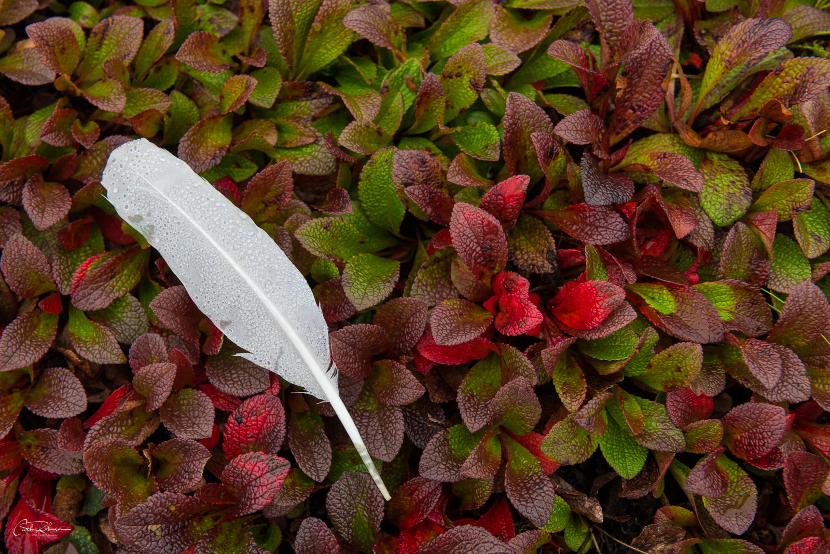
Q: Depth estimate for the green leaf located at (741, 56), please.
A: 26.3 centimeters
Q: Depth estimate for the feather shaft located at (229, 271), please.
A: 23.9 centimeters
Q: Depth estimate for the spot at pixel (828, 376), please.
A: 25.2 centimeters
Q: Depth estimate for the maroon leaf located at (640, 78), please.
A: 26.1 centimeters
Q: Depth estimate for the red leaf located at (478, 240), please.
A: 24.7 centimeters
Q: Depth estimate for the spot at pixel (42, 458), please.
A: 26.1 centimeters
